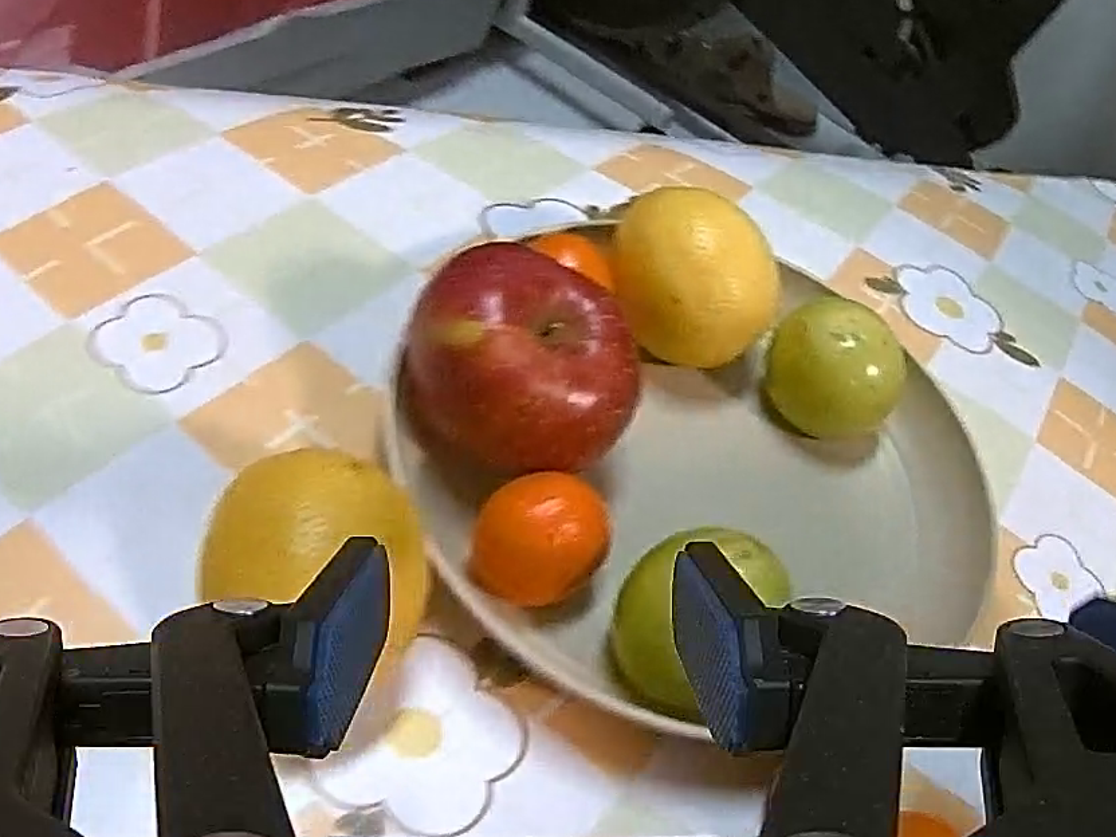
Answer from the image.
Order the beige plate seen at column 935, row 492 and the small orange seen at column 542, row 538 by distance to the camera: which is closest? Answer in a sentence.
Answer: Between the beige plate seen at column 935, row 492 and the small orange seen at column 542, row 538, the one more in the foreground is the small orange.
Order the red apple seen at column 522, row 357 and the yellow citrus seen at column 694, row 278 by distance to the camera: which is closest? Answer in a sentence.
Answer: Between the red apple seen at column 522, row 357 and the yellow citrus seen at column 694, row 278, the one more in the foreground is the red apple.
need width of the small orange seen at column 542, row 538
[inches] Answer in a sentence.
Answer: The width across the small orange seen at column 542, row 538 works out to 1.4 inches.
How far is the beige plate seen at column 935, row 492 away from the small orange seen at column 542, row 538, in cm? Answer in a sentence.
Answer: The vector from the beige plate seen at column 935, row 492 to the small orange seen at column 542, row 538 has a length of 15.0 centimetres.
